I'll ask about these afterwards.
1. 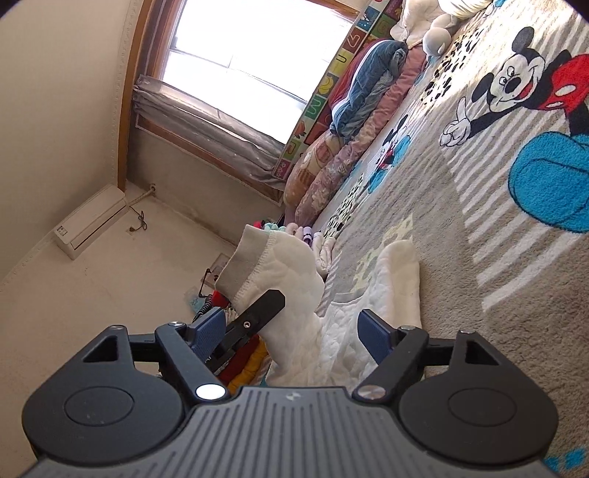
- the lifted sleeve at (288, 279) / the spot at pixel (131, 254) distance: 2.4 m
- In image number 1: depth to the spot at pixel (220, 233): 2.6 m
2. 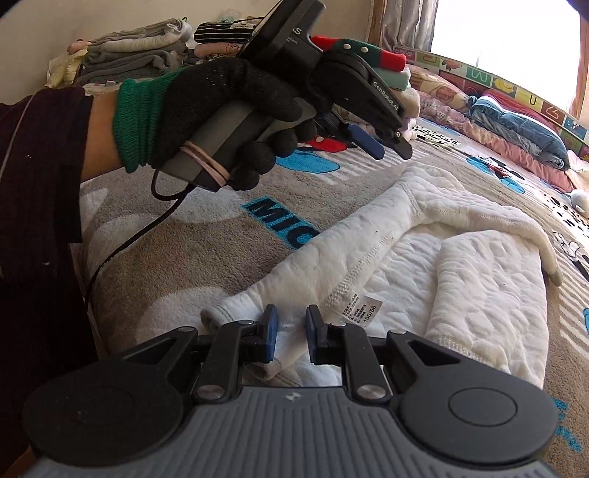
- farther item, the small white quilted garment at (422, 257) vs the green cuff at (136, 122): the small white quilted garment
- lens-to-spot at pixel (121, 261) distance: 0.2 m
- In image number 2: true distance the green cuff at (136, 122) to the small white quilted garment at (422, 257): 0.2 m
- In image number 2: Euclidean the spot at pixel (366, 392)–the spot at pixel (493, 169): 0.8 m
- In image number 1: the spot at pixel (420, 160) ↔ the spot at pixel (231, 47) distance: 1.8 m
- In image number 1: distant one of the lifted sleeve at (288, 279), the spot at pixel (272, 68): the spot at pixel (272, 68)
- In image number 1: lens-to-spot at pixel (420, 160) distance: 0.4 m
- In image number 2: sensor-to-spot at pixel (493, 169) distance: 0.6 m
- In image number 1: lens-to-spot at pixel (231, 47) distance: 1.5 m
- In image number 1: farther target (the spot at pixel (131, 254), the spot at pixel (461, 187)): the spot at pixel (131, 254)
